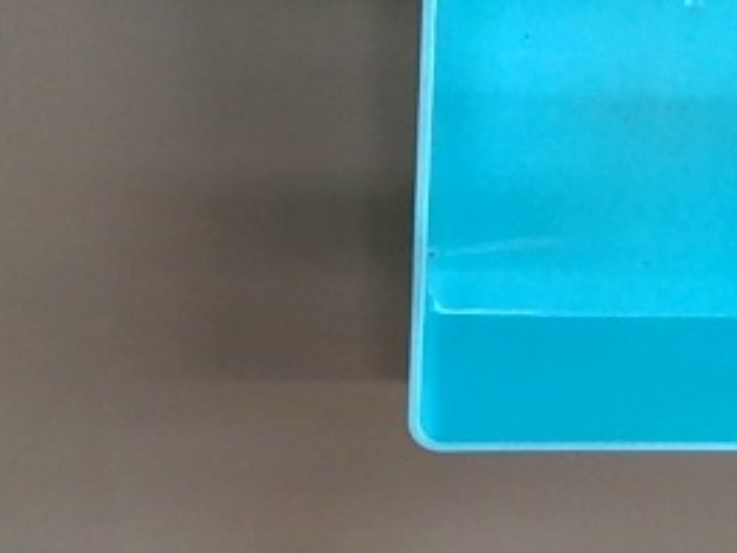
### Determine whether the spot at pixel (x=151, y=432) is positioned at a distance of less than 400 mm from the camera.
a) Yes
b) No
b

### How far is the spot at pixel (x=232, y=446) from where the picture was taken?
a) 563 mm
b) 343 mm
a

### How far does the camera sit from the spot at pixel (x=727, y=345)?
a) 514 mm
b) 1054 mm
a

### In this picture, how far from the camera is the spot at pixel (x=624, y=365)?
a) 813 mm
b) 498 mm
c) 1328 mm
b

### Let me check the distance from the spot at pixel (x=232, y=446) to the spot at pixel (x=577, y=276).
a) 198 mm
b) 127 mm
a

### How far away does the spot at pixel (x=371, y=357) sit from the point where this was shot?
a) 541 mm
b) 1030 mm
a

### How far is the spot at pixel (x=365, y=301) from where the picture was taken?
a) 253 mm
b) 527 mm
b

### Is the camera more than 800 mm away from the spot at pixel (x=577, y=276)?
a) Yes
b) No
b

